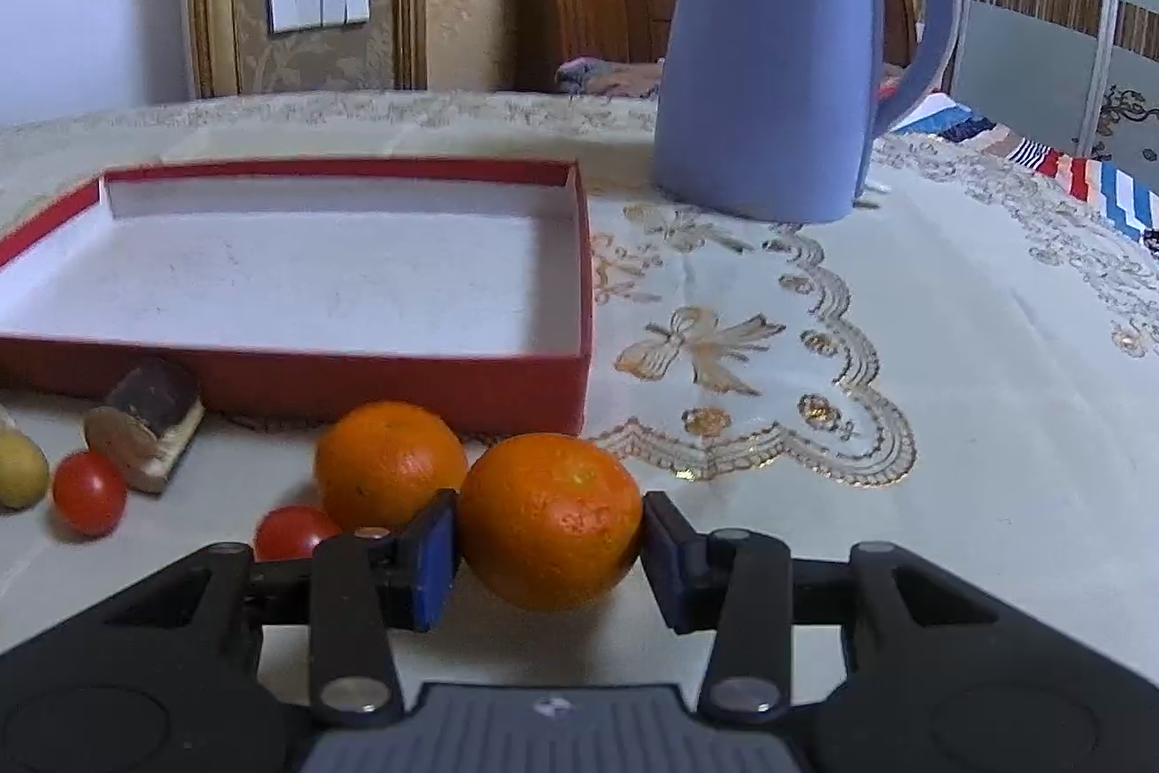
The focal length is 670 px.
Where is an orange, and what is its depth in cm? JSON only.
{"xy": [551, 511], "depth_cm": 12.2}
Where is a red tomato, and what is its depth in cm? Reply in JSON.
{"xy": [90, 495], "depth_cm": 16.4}
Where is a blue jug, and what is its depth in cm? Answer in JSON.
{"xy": [769, 112], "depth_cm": 37.3}
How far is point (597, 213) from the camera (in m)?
0.39
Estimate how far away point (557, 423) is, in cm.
21.8
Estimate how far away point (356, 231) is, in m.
0.35
